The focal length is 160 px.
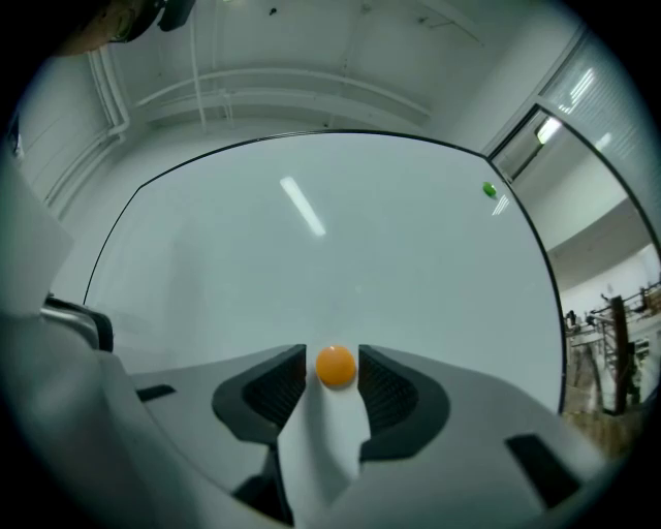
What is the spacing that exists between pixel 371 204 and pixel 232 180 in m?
0.228

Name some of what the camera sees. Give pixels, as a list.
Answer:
- green magnet [488, 188]
- orange magnet [336, 367]

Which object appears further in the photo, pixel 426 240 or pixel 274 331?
pixel 426 240

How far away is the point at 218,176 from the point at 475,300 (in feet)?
1.389

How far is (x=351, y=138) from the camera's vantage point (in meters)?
0.254

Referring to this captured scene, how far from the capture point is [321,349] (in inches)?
4.52

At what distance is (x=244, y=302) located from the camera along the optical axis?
13.3 centimetres

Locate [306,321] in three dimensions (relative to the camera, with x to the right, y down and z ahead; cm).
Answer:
(-2.2, 4.7, 12.5)

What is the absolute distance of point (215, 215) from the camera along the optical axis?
18.4 centimetres

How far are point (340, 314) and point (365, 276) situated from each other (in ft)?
0.133

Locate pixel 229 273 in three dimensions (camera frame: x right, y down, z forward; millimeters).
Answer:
(-107, 8, 146)

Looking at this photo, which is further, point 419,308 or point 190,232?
point 190,232

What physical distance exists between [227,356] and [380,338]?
0.135 meters

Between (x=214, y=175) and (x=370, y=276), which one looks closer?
(x=370, y=276)

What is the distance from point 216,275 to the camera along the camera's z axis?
0.146 m

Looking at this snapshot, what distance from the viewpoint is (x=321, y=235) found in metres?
0.159

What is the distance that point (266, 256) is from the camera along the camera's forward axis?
152 mm

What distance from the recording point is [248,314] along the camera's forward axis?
0.421ft
